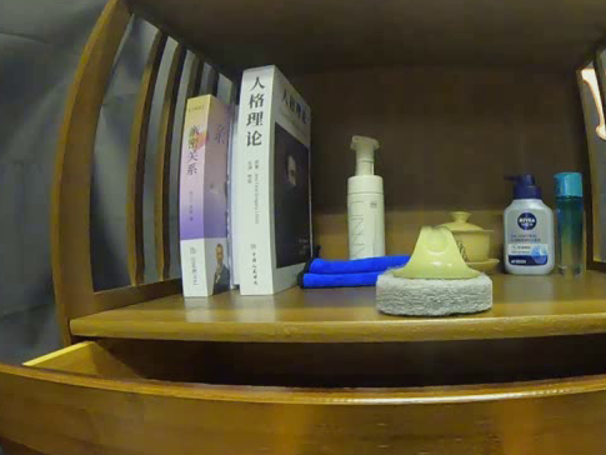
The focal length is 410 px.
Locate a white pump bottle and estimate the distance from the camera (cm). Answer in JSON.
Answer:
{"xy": [365, 200], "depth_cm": 48.7}

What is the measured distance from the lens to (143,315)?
306 mm

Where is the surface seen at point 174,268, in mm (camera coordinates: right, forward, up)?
(-152, 462, -47)

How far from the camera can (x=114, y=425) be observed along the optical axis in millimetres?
156

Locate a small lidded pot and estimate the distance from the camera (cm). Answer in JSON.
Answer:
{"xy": [466, 234], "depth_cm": 43.1}

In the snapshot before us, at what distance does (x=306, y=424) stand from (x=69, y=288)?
0.264 metres

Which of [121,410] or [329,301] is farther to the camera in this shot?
[329,301]

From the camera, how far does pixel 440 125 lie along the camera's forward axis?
0.569m

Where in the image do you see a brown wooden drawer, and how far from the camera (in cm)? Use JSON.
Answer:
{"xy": [404, 444], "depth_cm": 12.2}

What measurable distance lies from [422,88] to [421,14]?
0.551 ft

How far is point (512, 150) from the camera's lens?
0.536 metres

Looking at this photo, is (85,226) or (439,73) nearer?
(85,226)

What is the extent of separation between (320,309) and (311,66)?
48.5 centimetres

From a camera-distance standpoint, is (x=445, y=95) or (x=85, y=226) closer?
(x=85, y=226)

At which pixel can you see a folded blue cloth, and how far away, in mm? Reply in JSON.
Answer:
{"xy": [351, 268], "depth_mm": 419}

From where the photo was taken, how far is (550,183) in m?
0.515

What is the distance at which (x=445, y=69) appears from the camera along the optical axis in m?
0.575

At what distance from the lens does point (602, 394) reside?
10.5 cm

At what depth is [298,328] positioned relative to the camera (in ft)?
0.777

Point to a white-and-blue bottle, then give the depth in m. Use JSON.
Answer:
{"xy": [529, 225], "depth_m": 0.433}

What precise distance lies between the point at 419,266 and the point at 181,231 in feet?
0.871

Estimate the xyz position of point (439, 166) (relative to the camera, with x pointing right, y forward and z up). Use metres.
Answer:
(0.189, 0.565, 0.106)
